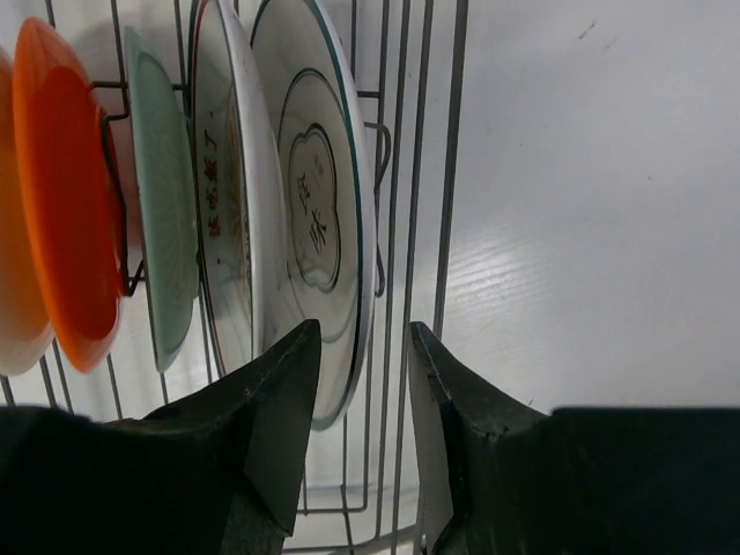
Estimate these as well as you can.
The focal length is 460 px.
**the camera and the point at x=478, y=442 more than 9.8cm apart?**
no

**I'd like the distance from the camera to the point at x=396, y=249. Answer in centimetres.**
29.9cm

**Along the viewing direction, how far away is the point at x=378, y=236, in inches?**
11.6in

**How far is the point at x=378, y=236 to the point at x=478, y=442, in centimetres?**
25.6cm

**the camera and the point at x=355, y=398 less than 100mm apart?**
no

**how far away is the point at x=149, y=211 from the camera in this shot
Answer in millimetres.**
155mm

